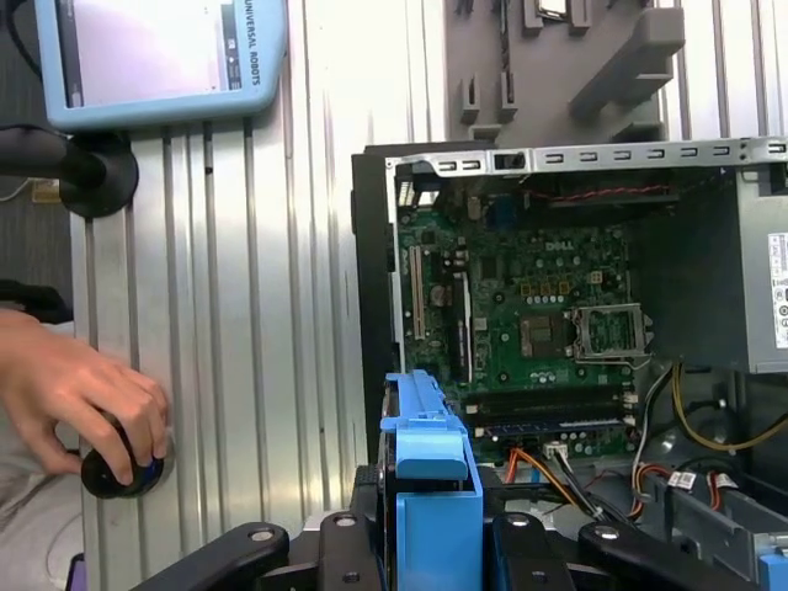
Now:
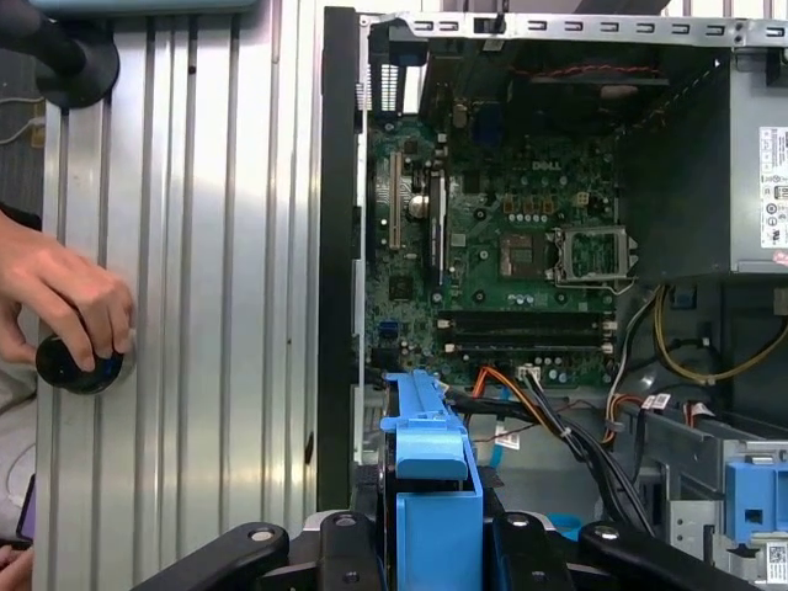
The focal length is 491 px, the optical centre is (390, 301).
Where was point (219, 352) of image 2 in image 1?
[255, 445]
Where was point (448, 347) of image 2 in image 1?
[478, 432]
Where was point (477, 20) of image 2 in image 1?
[497, 156]
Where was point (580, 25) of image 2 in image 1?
[595, 155]
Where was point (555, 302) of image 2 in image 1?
[576, 377]
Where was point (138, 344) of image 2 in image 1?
[176, 440]
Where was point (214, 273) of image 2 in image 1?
[245, 369]
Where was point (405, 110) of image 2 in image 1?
[420, 203]
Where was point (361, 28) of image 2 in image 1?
[387, 170]
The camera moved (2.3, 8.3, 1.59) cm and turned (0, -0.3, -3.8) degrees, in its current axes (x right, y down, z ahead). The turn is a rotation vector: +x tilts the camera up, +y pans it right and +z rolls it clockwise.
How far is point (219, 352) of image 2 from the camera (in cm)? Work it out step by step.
In image 1: (255, 445)
Lens distortion: small
With the camera's turn undone = (255, 445) rotated by (0, 0.3, 3.8) degrees = (249, 436)
Shift in y = 436 - 352 = 84 px
Pixels from centre = 436 - 301 = 135 px
Depth = (focal length · move down - pixels from centre · move ahead) / shift = (491 · 8.3 - 135 · 1.59) / 84 = (4075.3 - 214.65) / 84 = 3860.65 / 84 = 46.0 cm
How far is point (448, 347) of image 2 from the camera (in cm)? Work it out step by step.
In image 1: (478, 432)
Lens distortion: small
With the camera's turn undone = (478, 432) rotated by (0, 0.3, 3.8) degrees = (472, 438)
Shift in y = 438 - 347 = 91 px
Pixels from centre = 438 - 301 = 137 px
Depth = (focal length · move down - pixels from centre · move ahead) / shift = (491 · 8.3 - 137 · 1.59) / 91 = (4075.3 - 217.83) / 91 = 3857.47 / 91 = 42.4 cm
